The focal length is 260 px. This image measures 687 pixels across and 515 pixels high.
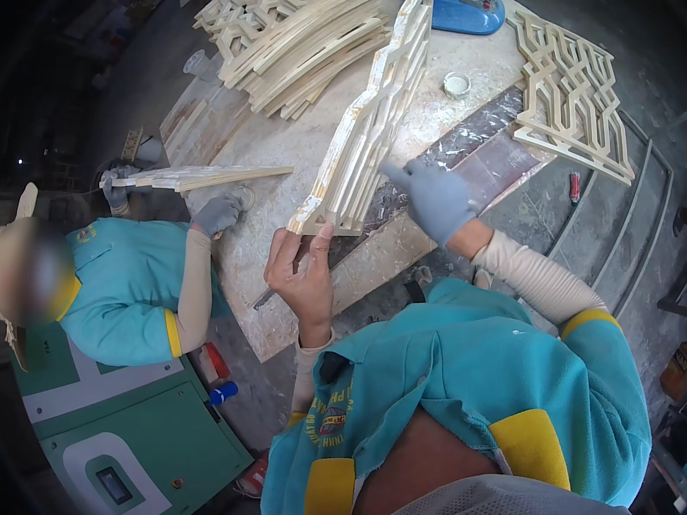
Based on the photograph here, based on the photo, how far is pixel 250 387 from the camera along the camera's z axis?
1.784 metres

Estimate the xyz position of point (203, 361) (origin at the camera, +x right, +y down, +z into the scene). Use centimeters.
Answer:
(-114.2, 82.2, 178.6)

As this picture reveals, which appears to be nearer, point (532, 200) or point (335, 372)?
point (335, 372)

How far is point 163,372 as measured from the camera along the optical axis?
1.464 m

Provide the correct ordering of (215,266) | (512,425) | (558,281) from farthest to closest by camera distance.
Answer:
(215,266), (558,281), (512,425)

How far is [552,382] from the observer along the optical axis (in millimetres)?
146

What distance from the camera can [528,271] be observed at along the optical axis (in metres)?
0.272

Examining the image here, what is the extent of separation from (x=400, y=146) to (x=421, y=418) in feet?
1.672

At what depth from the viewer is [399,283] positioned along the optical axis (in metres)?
1.369

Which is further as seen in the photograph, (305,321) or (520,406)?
(305,321)

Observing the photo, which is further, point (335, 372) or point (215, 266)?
point (215, 266)

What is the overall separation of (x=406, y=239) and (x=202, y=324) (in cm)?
48.0

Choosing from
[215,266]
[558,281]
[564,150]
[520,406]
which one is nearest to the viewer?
[520,406]

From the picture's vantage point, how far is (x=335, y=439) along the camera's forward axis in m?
0.200

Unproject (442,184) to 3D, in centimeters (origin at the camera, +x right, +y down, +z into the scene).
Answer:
(12.1, -9.2, 30.1)

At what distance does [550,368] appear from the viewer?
0.517ft

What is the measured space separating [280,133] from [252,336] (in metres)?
0.551

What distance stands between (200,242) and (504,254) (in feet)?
1.844

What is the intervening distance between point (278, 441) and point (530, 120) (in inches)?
26.66

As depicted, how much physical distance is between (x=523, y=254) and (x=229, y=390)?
215.8cm

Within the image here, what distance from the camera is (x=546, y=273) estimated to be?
26.0cm

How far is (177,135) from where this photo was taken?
2.523ft

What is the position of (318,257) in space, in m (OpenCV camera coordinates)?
(-0.027, 0.000, 0.283)
